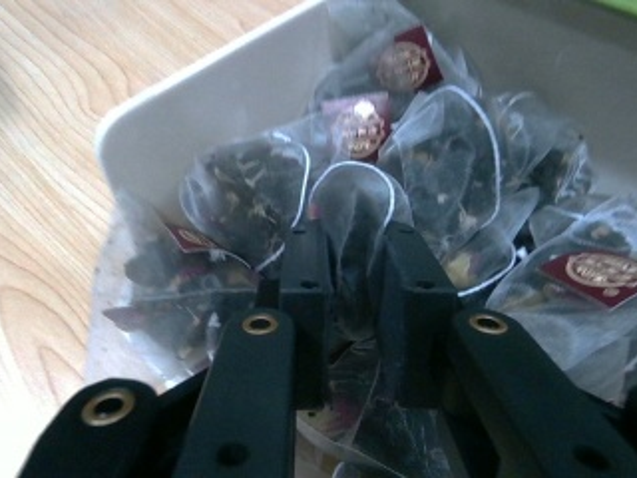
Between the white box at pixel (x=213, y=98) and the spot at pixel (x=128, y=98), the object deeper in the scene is the spot at pixel (x=128, y=98).
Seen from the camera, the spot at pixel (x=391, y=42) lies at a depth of 0.128 metres.
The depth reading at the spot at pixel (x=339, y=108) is 0.121 metres.
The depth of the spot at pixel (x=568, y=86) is 0.146 metres.
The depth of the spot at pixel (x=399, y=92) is 0.130 metres.
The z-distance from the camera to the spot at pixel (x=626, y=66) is 0.131 metres.
